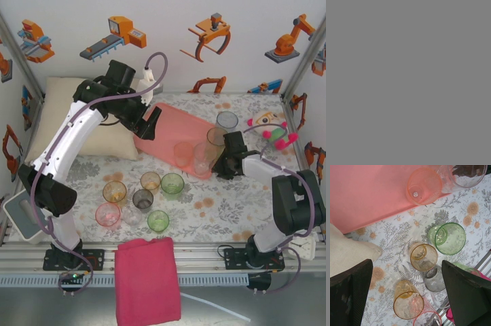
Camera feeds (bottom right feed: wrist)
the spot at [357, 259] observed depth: 28.9 centimeters.
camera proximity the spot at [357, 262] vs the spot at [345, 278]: The spot at [345, 278].
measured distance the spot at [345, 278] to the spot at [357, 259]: 21.8 centimeters.
